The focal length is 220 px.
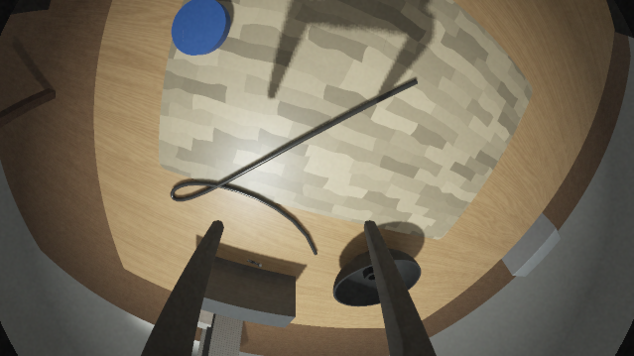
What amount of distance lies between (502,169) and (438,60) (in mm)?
196

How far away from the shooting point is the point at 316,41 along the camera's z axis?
15.1 cm

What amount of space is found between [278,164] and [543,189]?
510 mm

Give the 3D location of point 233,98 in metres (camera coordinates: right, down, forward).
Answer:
(-0.073, -0.069, 0.171)

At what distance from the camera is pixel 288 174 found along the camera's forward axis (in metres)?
0.214

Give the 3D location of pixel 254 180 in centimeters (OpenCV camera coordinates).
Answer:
(-6.4, 0.3, 21.6)

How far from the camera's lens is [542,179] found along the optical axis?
0.254 meters

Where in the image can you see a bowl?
(367, 291)

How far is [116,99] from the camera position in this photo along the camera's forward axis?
5.95 inches

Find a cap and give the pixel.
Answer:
(200, 27)

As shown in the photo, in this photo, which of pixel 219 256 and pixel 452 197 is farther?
pixel 219 256

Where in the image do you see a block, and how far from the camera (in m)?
(250, 294), 0.255 m

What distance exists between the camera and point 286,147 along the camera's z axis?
19.4 centimetres

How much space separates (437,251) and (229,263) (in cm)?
33.1

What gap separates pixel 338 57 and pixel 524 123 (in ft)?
0.895

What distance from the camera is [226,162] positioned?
203 mm

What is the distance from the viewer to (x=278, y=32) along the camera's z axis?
144 millimetres

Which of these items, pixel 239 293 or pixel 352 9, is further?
pixel 239 293

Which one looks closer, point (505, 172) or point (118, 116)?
point (118, 116)

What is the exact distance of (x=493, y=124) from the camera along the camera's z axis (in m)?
0.195
